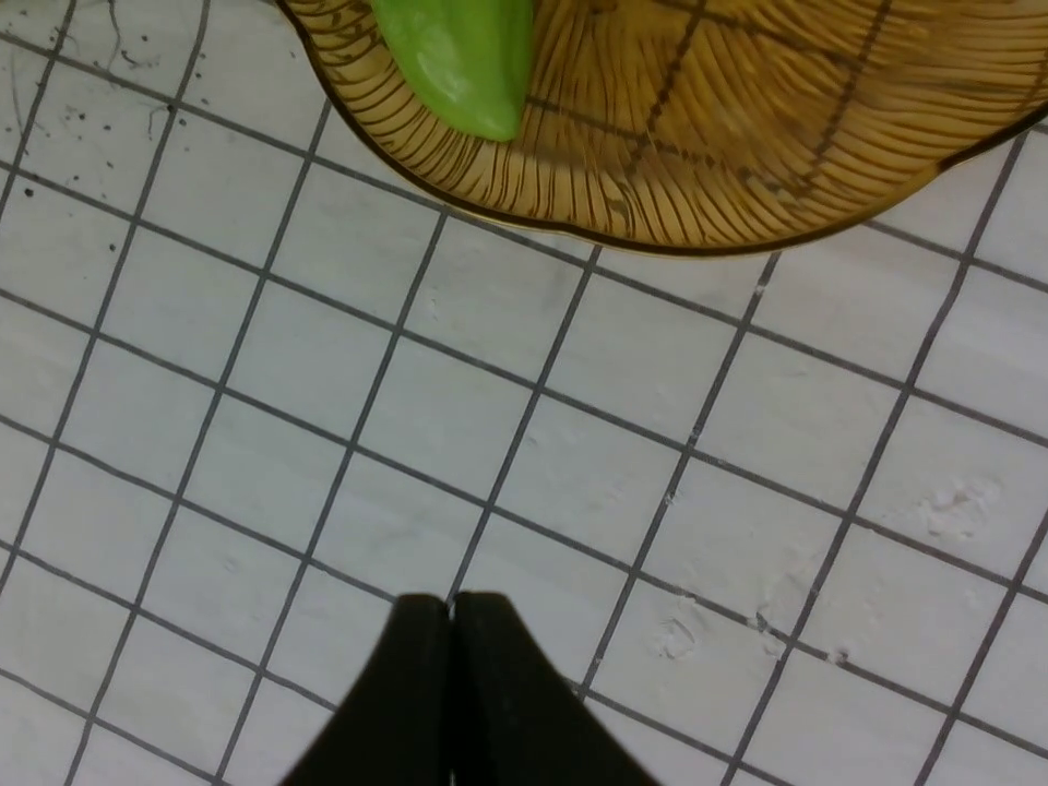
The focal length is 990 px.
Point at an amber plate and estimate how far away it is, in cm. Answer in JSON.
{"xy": [735, 143], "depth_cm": 28.9}
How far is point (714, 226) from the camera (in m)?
0.269
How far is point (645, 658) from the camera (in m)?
0.300
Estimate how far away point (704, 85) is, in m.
0.291
